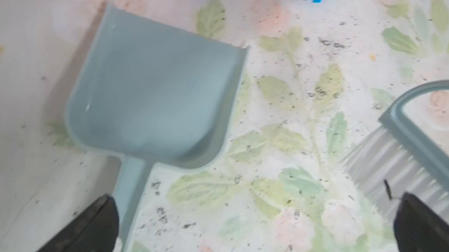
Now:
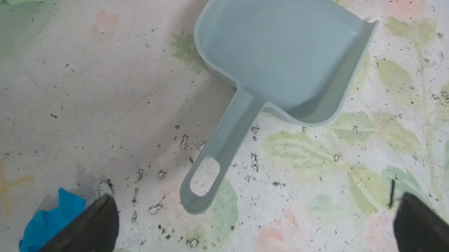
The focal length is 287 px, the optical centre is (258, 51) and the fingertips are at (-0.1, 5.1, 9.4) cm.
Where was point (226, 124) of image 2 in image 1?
[121, 198]
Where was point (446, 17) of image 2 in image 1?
[309, 21]
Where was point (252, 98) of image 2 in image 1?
[142, 162]
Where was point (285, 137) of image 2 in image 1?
[187, 180]
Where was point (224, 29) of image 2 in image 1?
[100, 101]
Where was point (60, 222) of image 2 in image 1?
out of view
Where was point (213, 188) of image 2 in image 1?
out of view
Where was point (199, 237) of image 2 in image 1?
out of view
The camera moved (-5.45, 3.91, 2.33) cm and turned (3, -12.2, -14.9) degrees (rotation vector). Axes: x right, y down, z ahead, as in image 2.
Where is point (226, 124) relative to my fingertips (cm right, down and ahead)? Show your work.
Match in image 1: (121, 198)
Lens distortion: small
With the camera's turn undone = (121, 198) rotated by (-3, 12.2, 14.9) degrees = (155, 173)
Shift in x = 155 - 226 = -71 px
Pixels from centre = 155 - 258 = -103 px
Depth = (focal length * move right - pixels from centre * move ahead) / shift = (287 * (-5.45) - (-103) * 2.33) / (-71) = (-1564.15 - (-239.99)) / (-71) = -1324.16 / (-71) = 18.7 cm
Right of the camera ≈ -2.1 cm
Down from the camera ≈ 4.5 cm
From the fingertips = (right, down, depth) - fingertips = (-2.1, 4.5, 18.7) - (-0.1, 5.1, 9.4) = (-2.0, -0.6, 9.3) cm
Would the fingertips close on that exact spot? no
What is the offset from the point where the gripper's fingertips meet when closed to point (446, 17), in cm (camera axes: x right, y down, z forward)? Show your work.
Match in image 1: (309, 21)
Lens distortion: small
With the camera's turn undone = (309, 21) rotated by (-3, 12.2, 14.9) degrees = (379, 58)
Shift in x = 379 - 446 = -67 px
Pixels from centre = 379 - 258 = 121 px
Depth = (focal length * move right - pixels from centre * move ahead) / shift = (287 * (-5.45) - 121 * 2.33) / (-67) = (-1564.15 - 281.93) / (-67) = -1846.08 / (-67) = 27.6 cm
Right of the camera ≈ 18.2 cm
Down from the camera ≈ -3.1 cm
From the fingertips = (right, down, depth) - fingertips = (18.2, -3.1, 27.6) - (-0.1, 5.1, 9.4) = (18.3, -8.2, 18.2) cm
Would the fingertips close on that exact spot? no
